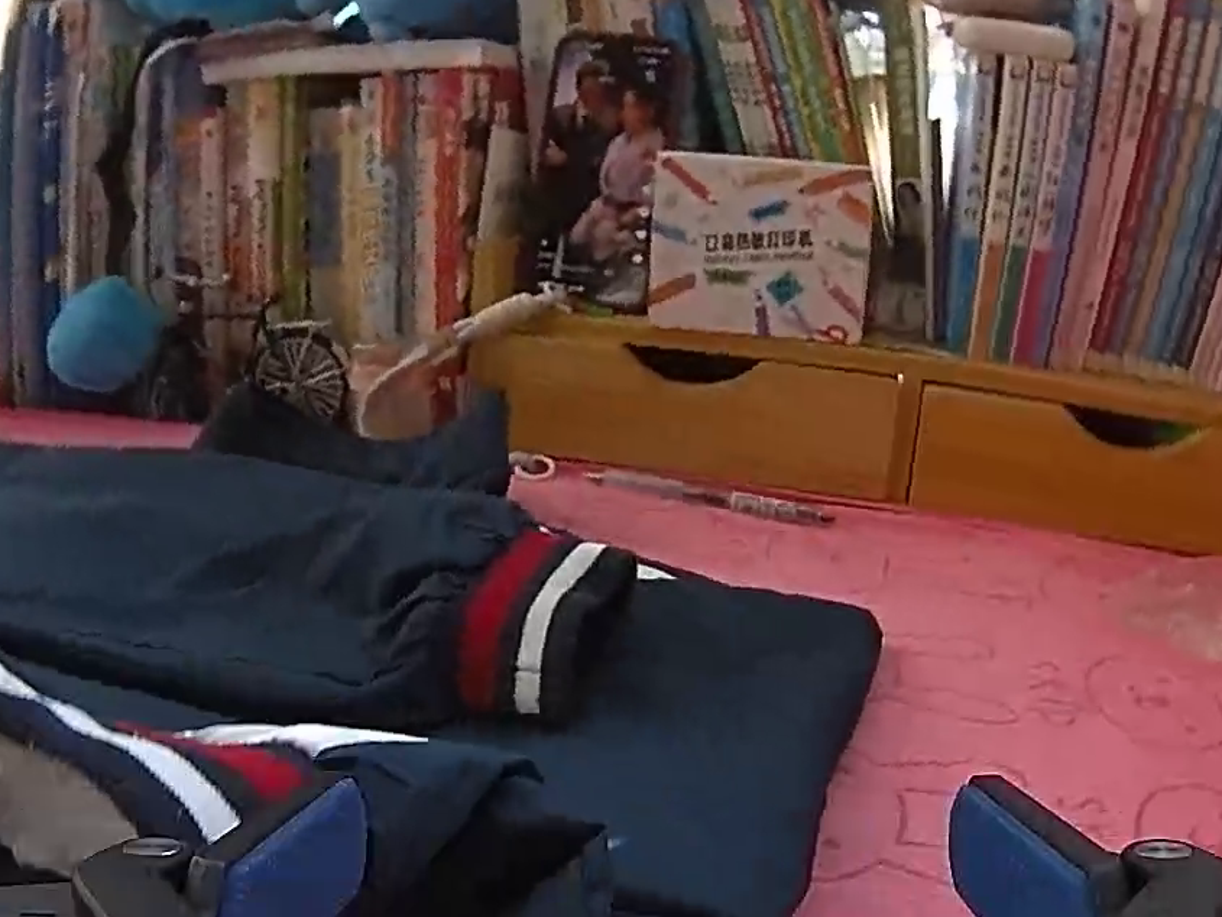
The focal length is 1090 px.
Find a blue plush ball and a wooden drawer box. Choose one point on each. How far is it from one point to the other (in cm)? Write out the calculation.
Blue plush ball: at (110, 330), depth ≈ 62.1 cm
Wooden drawer box: at (592, 395), depth ≈ 60.0 cm
Gap in the image plane ≈ 31.7 cm
Depth gap = 62.1 − 60.0 = 2.1 cm
Total distance = √(gap in the image plane² + depth gap²) = √(31.7² + 2.1²) = 31.8 cm
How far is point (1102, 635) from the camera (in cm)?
46.4
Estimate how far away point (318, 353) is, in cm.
65.4
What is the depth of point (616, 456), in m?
0.606
